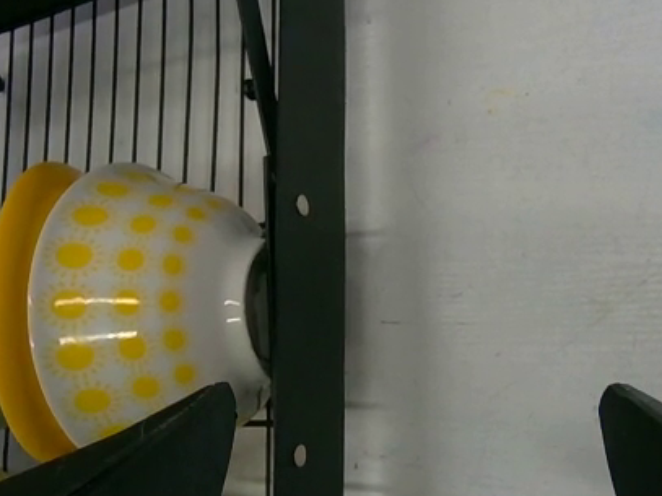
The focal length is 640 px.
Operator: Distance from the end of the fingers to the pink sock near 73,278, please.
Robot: This image doesn't seem to have a pink sock in it.
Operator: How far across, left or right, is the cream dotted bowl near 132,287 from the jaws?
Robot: 9.1 cm left
